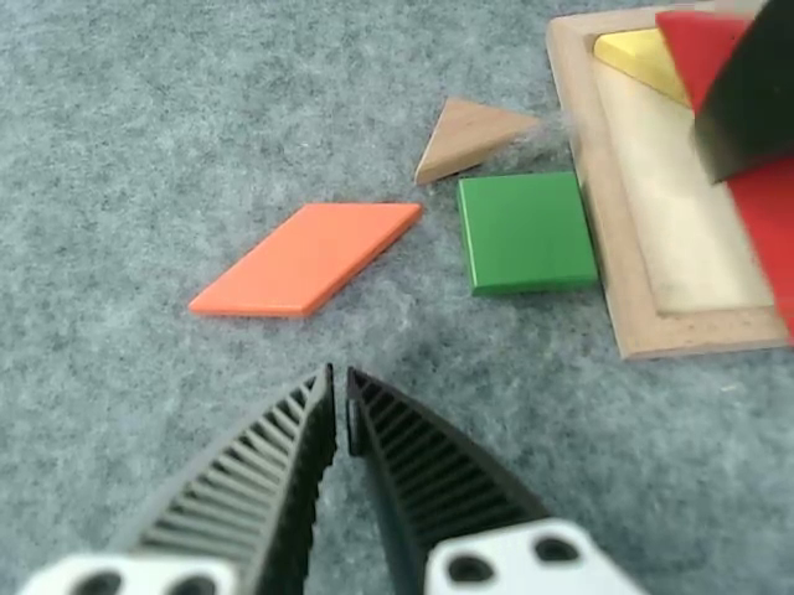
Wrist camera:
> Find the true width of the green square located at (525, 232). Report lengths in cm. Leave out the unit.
3.4
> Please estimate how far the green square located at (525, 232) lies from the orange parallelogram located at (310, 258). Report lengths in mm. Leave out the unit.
60
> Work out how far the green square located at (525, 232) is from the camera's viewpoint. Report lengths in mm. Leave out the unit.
154
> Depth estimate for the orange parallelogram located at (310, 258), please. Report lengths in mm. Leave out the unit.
158
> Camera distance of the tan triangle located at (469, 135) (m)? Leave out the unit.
0.173
